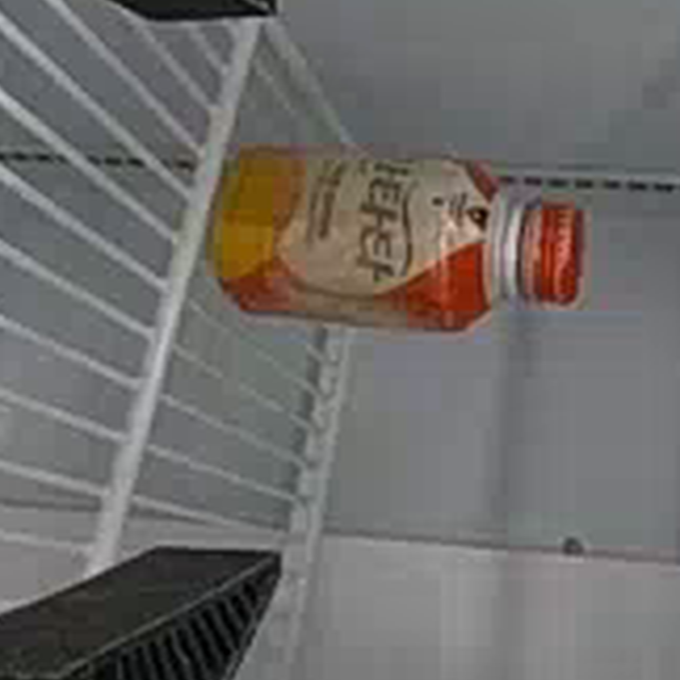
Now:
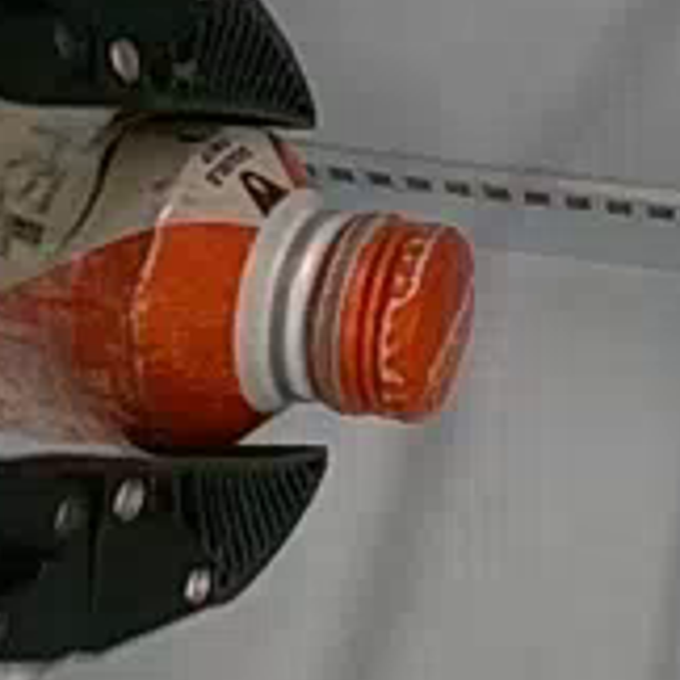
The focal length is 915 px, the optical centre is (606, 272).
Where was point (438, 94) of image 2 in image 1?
[529, 130]
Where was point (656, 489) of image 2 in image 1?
[676, 355]
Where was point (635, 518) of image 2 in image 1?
[665, 373]
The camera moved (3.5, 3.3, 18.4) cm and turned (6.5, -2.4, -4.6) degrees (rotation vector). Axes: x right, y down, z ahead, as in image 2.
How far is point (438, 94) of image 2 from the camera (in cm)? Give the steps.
Match in image 1: (529, 130)
Lens distortion: small
Without the rotation = (529, 130) rotated by (-6.5, 2.4, 4.6) degrees = (575, 231)
Parallax in x = 575 - 438 = 137 px
Pixels from centre = 575 - 606 = -31 px
Depth = (focal length × move right - pixels from centre × move ahead) / parallax = (915 × 3.5 - (-31) × 18.4) / 137 = (3202.5 - (-570.4)) / 137 = 3772.9 / 137 = 27.5 cm
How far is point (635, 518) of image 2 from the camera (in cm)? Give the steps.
Match in image 1: (665, 373)
Lens distortion: small
Without the rotation = (665, 373) rotated by (-6.5, 2.4, 4.6) degrees = (692, 486)
Parallax in x = 692 - 635 = 57 px
Pixels from centre = 692 - 606 = 86 px
Depth = (focal length × move right - pixels from centre × move ahead) / parallax = (915 × 3.5 - 86 × 18.4) / 57 = (3202.5 - 1582.4) / 57 = 1620.1 / 57 = 28.4 cm
